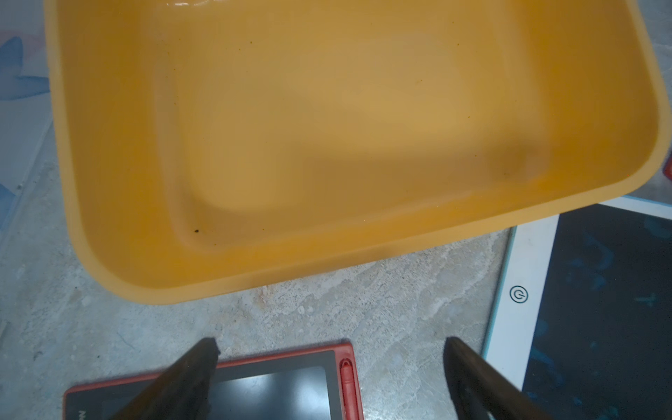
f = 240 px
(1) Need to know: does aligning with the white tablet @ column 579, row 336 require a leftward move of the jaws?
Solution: no
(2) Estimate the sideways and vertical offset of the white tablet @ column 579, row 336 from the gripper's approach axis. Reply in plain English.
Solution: The sideways and vertical offset from the gripper's axis to the white tablet @ column 579, row 336 is 19.8 cm right and 7.9 cm down.
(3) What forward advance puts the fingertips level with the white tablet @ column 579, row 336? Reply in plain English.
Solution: The forward offset of the white tablet @ column 579, row 336 from the gripper's fingertips along the gripper's axis is 6.3 cm.
